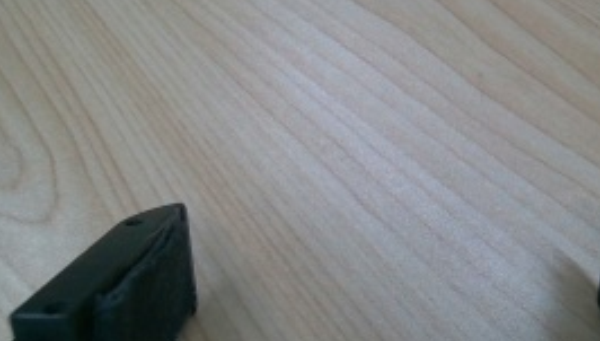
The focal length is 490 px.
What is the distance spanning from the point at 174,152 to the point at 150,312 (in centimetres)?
5.4

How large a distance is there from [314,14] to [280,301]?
0.270 feet

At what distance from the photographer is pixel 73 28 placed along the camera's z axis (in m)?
0.146

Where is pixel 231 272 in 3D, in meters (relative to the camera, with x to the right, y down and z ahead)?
(-0.014, 0.021, 0.104)

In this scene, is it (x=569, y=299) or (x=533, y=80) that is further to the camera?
(x=533, y=80)

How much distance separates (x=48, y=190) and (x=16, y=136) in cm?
1.9

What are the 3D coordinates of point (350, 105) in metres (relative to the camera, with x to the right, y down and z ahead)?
(0.013, -0.016, 0.124)

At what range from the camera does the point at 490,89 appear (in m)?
0.123

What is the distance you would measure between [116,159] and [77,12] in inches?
2.12

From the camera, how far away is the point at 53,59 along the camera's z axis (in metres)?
0.140

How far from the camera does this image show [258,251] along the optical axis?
0.106 m

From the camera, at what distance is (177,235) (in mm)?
85

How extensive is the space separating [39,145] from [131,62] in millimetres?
32

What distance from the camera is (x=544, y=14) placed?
135 mm

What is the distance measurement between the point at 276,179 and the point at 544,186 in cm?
6.2

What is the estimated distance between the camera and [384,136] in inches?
4.66

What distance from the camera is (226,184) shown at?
116 millimetres

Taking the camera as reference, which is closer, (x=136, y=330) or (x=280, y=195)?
(x=136, y=330)

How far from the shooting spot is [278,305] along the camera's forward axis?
0.100 meters

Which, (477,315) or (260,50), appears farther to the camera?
(260,50)

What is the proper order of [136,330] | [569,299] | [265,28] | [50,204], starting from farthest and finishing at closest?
[265,28], [50,204], [569,299], [136,330]

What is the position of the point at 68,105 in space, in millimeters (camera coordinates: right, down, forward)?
(-58, -16, 131)

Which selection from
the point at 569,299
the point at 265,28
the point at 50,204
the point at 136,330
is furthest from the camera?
the point at 265,28
